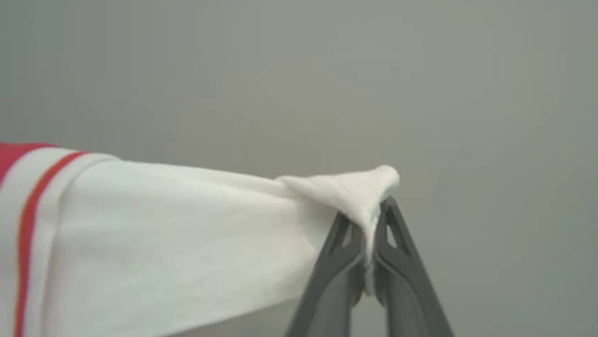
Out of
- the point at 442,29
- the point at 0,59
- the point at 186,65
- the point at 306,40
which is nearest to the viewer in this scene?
the point at 442,29

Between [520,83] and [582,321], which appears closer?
[520,83]

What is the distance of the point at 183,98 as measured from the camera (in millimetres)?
424

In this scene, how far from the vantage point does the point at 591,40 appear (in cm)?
29.7

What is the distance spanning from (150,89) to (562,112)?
18.16 inches

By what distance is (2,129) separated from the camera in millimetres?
503

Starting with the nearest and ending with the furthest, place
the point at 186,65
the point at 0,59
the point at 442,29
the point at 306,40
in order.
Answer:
the point at 442,29 < the point at 306,40 < the point at 186,65 < the point at 0,59

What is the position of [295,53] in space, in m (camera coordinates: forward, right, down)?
(0.372, -0.003, -0.122)

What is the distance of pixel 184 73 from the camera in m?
0.410

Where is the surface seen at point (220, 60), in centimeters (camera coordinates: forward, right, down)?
(39.4, -8.3, -11.7)

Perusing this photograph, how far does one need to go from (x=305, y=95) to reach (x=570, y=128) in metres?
0.295

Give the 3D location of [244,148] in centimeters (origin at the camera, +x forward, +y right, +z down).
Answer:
(43.4, -6.3, -2.4)

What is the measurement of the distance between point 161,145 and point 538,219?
18.77 inches

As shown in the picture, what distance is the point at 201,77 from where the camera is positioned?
408 mm

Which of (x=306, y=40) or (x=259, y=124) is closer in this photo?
(x=306, y=40)

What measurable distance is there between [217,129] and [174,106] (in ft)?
0.178

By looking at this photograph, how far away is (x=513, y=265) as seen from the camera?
0.422 metres

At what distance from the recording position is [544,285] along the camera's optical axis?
425 mm

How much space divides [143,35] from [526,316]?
61.6cm

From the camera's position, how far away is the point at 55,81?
1.482 feet

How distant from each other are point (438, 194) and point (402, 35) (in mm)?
190

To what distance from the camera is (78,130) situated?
47.6cm

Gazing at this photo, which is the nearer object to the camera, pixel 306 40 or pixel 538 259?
pixel 306 40
